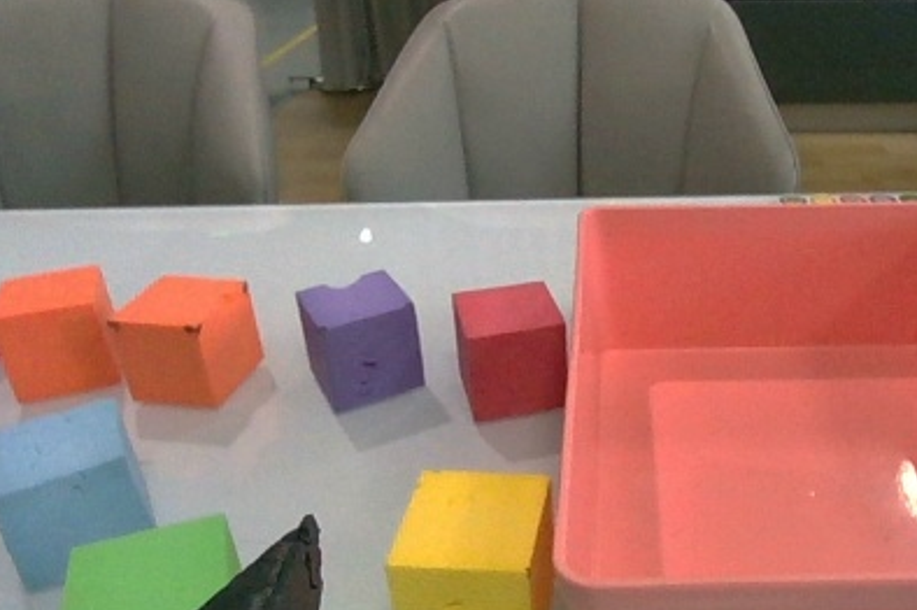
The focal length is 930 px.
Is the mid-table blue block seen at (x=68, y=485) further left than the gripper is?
Yep.
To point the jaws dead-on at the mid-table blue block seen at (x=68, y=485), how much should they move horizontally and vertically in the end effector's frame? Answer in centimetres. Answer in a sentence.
The gripper should go 25.7 centimeters to the left and 21.1 centimeters down.
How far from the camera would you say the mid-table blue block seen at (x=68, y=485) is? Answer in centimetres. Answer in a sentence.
It's about 43.5 centimeters away.
